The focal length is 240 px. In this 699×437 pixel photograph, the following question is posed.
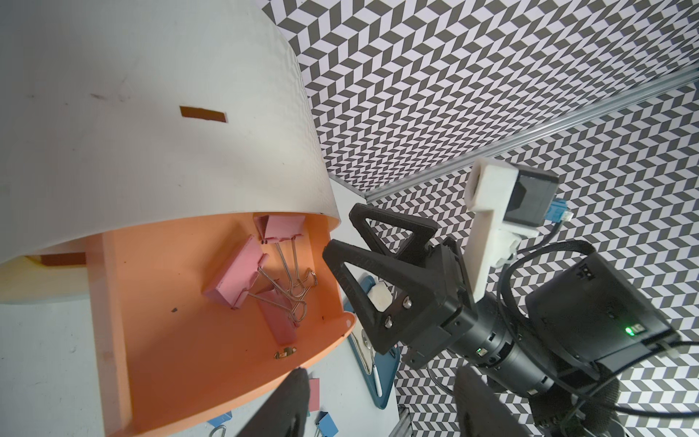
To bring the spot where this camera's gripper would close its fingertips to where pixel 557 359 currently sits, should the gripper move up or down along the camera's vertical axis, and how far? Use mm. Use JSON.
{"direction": "down", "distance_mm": 40}

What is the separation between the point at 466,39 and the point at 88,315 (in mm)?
646

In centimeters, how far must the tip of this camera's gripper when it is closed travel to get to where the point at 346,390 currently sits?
57.3

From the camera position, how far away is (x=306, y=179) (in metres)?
0.20

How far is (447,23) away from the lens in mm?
409

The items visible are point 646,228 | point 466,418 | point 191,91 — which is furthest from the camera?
point 646,228

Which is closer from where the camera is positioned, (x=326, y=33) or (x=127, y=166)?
(x=127, y=166)

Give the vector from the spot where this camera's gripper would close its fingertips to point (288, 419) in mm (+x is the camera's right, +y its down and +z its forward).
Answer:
(-25, 3, -21)

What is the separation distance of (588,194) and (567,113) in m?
0.23

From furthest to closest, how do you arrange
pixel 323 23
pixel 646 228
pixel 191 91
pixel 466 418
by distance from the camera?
pixel 646 228
pixel 323 23
pixel 191 91
pixel 466 418

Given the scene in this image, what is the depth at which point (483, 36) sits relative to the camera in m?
0.44

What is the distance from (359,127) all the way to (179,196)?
1.749ft

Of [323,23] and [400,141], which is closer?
[323,23]

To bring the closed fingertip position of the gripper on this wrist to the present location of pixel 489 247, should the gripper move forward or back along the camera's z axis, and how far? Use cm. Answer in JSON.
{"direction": "forward", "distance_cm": 6.3}

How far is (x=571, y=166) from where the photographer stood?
718mm

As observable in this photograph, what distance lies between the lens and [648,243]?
62.4 cm

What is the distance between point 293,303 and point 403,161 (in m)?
0.65

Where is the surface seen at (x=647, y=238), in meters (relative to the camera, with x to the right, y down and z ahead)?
(0.715, 0.009, 0.627)

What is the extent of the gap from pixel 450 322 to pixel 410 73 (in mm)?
487

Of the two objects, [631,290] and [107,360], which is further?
[631,290]

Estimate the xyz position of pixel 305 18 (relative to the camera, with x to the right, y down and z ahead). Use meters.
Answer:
(-0.093, -0.293, 0.356)

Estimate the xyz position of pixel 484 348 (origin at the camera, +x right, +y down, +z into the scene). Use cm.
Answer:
(8.6, 8.1, 18.3)

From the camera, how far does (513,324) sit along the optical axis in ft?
0.62

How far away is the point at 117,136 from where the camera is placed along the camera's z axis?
124 millimetres

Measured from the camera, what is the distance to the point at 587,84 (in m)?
0.61

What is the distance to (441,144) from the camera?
74.7 centimetres

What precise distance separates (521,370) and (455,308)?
8.9cm
